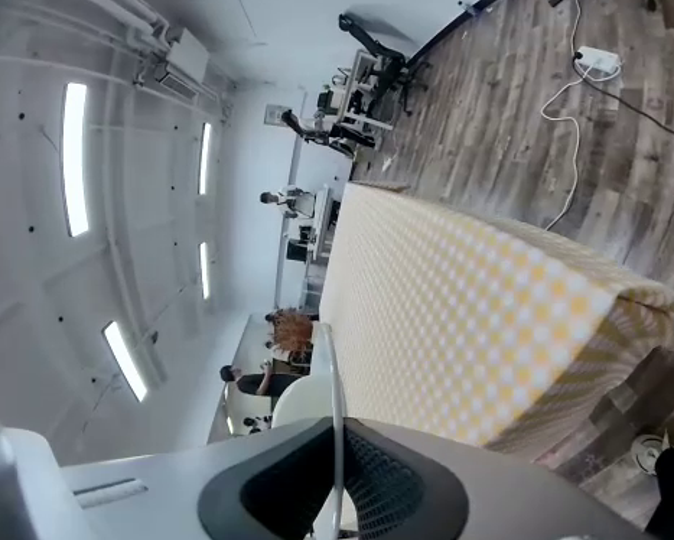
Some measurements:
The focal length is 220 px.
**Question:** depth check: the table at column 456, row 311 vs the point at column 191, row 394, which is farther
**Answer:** point at column 191, row 394

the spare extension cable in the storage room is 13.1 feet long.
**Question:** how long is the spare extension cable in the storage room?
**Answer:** the spare extension cable is 13.1 feet long.

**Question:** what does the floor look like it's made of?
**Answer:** wood or wood-look planks

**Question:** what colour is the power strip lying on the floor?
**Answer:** white

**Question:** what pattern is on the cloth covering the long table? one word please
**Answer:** checkered

